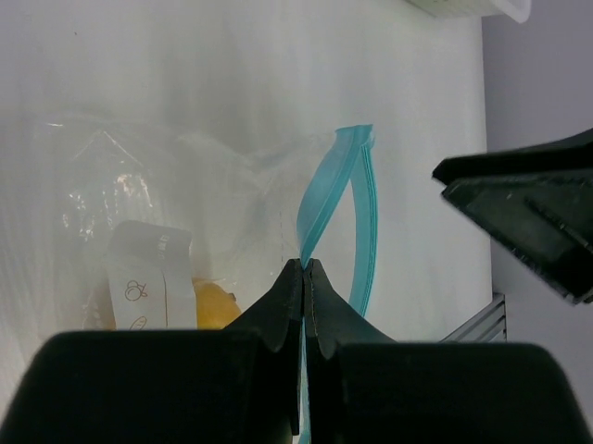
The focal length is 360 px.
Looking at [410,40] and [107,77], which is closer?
[107,77]

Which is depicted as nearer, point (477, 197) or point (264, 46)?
point (477, 197)

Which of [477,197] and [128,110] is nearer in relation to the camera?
[477,197]

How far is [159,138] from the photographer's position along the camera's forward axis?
25.6cm

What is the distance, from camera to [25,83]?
8.07 inches

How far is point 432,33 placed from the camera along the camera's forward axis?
1.639ft

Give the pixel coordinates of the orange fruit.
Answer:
(215, 304)

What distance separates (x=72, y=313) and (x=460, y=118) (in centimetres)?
56.1

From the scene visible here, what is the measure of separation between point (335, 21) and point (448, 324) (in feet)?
1.487

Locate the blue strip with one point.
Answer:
[325, 199]

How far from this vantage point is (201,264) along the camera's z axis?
281 millimetres

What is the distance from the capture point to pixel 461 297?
58.5cm

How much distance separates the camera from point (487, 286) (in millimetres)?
654

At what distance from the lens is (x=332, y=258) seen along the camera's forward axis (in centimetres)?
37.7

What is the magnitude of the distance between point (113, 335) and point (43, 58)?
0.802 ft

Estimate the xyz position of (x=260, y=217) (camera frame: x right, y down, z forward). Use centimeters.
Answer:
(-3.5, -0.4, 31.6)

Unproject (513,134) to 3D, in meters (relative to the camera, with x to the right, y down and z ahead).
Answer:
(0.377, -0.156, 0.636)

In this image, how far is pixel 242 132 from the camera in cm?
30.1

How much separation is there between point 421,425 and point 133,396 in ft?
0.080
